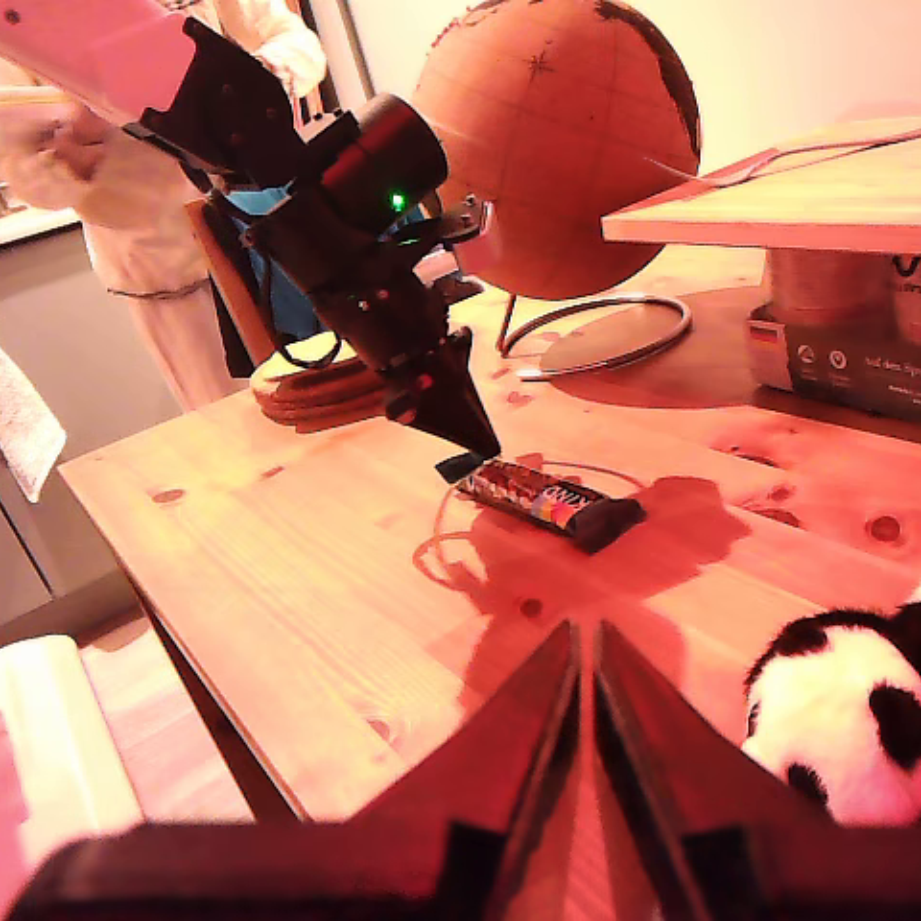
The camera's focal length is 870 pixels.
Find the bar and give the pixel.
(547, 503)

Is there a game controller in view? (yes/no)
No.

